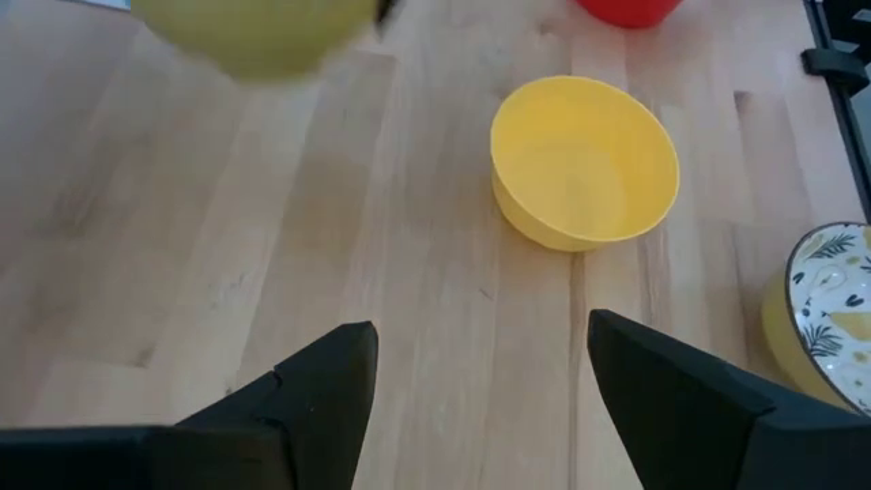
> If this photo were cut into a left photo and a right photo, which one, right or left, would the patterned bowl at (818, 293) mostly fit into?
right
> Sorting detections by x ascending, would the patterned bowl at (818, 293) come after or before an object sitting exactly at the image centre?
after
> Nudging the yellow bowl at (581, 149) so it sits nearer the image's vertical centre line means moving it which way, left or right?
left
